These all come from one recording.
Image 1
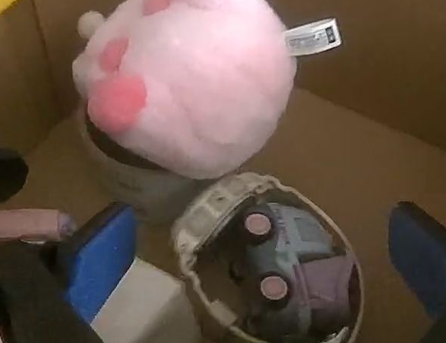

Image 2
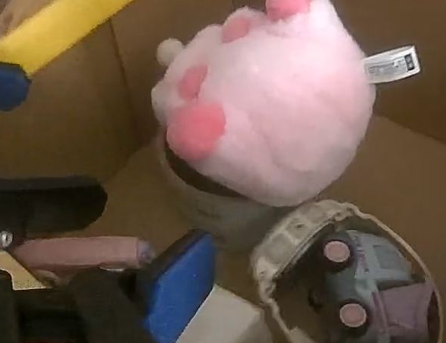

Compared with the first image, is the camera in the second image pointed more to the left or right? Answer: Left
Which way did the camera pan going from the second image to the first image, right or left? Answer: Right
